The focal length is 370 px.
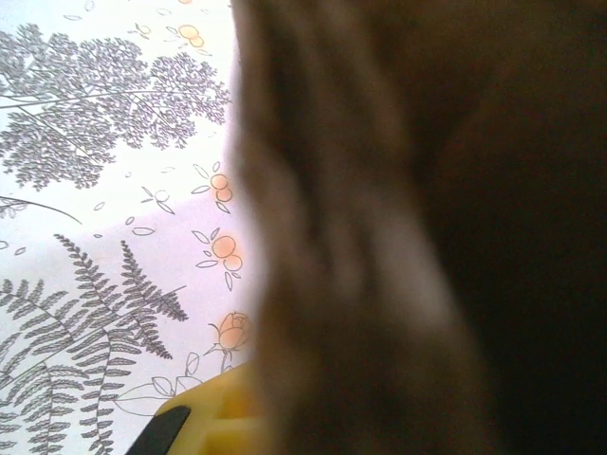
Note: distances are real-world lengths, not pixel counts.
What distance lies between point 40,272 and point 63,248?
0.014 metres

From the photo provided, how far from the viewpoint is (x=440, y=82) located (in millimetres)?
127

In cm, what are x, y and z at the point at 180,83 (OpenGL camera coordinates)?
(-7.3, 8.3, -21.2)

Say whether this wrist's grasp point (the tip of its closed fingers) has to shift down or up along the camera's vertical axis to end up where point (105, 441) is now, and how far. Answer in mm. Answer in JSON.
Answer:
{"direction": "down", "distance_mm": 59}

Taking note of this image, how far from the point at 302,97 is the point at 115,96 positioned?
11.1 cm

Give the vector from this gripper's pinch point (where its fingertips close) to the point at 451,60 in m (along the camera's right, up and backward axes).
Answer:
(0.048, 0.092, -0.032)

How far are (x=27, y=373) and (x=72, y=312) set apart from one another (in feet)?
0.094

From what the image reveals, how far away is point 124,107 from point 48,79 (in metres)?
0.037

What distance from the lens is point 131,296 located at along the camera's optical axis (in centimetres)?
17.7

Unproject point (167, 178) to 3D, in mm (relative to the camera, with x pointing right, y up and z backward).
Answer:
(-74, 26, -196)

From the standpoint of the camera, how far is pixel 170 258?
0.188m

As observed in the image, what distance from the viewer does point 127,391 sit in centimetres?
16.7

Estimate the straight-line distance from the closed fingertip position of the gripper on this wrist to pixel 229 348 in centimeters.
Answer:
10.7

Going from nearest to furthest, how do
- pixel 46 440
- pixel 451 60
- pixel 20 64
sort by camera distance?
pixel 451 60 → pixel 46 440 → pixel 20 64

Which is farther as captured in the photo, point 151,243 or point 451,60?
point 151,243

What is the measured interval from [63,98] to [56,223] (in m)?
0.066

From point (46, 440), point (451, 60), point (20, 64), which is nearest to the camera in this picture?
point (451, 60)

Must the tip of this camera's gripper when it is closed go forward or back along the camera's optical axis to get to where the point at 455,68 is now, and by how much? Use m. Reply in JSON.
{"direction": "forward", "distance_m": 0.031}

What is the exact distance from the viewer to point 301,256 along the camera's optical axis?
0.141 m

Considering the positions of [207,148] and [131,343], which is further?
[207,148]

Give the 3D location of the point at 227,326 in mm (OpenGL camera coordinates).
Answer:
(-41, -51, -190)

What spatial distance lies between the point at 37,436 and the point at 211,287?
0.092 metres

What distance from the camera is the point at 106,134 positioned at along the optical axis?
0.190m

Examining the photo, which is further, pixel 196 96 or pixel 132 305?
pixel 196 96

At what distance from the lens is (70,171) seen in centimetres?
17.9

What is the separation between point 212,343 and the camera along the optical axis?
18.6 centimetres

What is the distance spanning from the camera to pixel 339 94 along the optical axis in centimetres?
14.4
